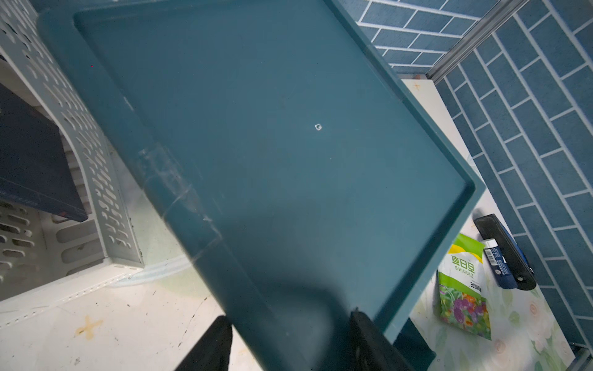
How far away from the viewer does the surface at (157, 100) sit? Answer: about 0.100m
Who's farther from the camera here, the surface at (377, 103) or the surface at (112, 74)? Answer: the surface at (377, 103)
Next: the surface at (189, 32) or the surface at (65, 357), which is closer to the camera? Answer: the surface at (189, 32)
Estimate how far from the lens the surface at (130, 136) is. Answer: about 0.087m
What is the Euclidean distance between the surface at (65, 357) and the surface at (245, 31)? Answer: about 0.340m
Give me the depth of the surface at (245, 31). Answer: about 0.132m
What is the true 3D distance from the surface at (157, 100) to the surface at (377, 103)? Answer: about 0.142m
